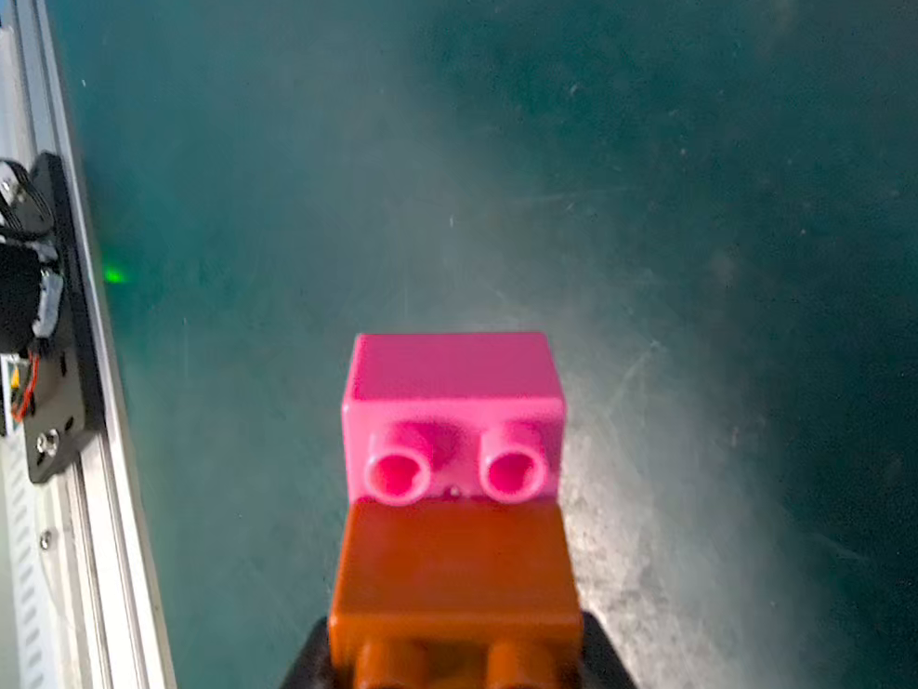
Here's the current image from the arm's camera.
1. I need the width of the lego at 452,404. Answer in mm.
32 millimetres
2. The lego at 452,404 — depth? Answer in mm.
89 millimetres
